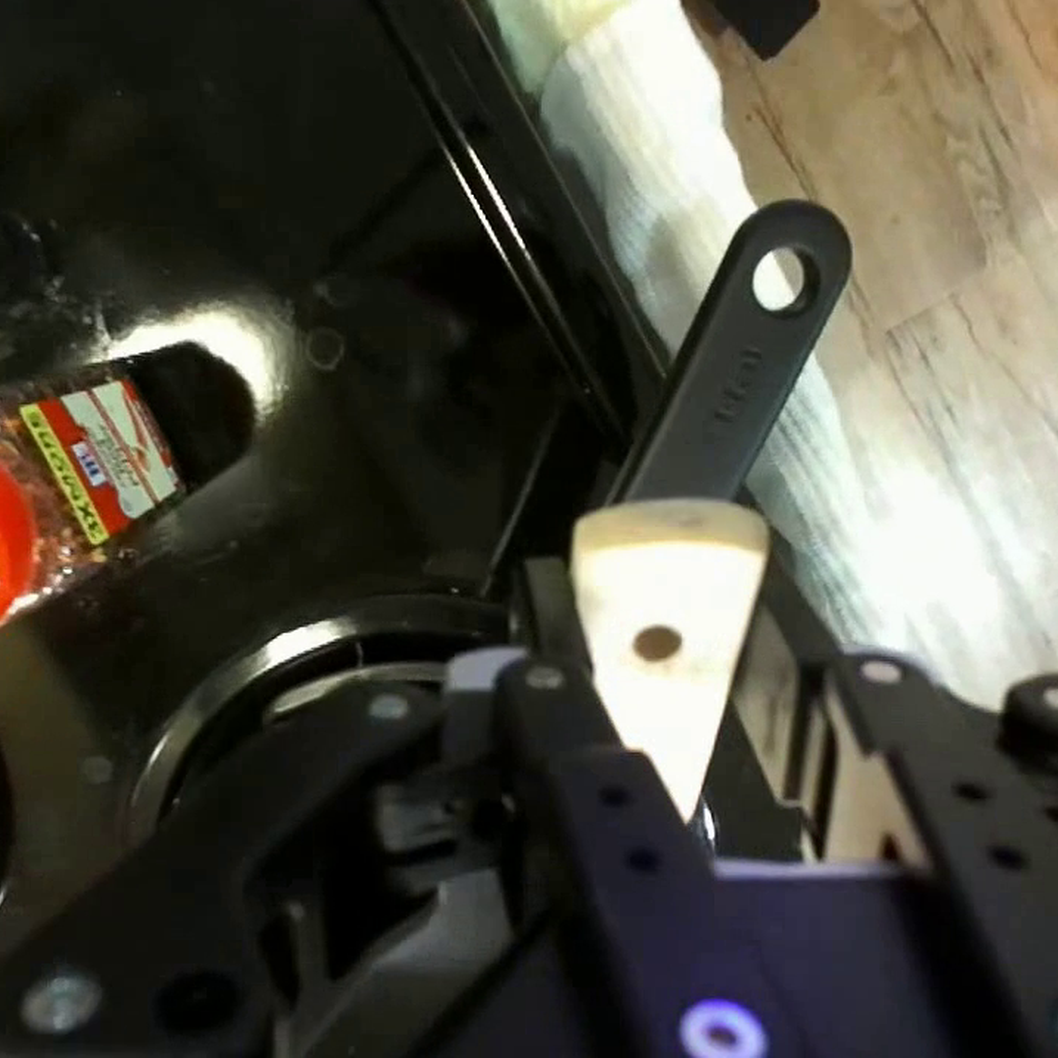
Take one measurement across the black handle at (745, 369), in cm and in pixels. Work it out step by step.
Actual size ~ 3.1 cm
Edge pixels: (685, 339), (791, 392)
Size in pixels = sqrt((791 - 685)**2 + (392 - 339)**2) = 119 px
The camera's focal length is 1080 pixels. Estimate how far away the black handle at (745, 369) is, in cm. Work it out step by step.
Distance from the camera = focal length * actual size / size in pixels = 1080 * 3.1 / 119 = 28.1 cm
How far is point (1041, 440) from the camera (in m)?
1.336
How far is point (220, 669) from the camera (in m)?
0.411
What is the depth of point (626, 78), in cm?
41.7
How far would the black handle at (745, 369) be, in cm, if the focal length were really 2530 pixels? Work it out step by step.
Distance from the camera = focal length * actual size / size in pixels = 2530 * 3.1 / 119 = 65.9 cm
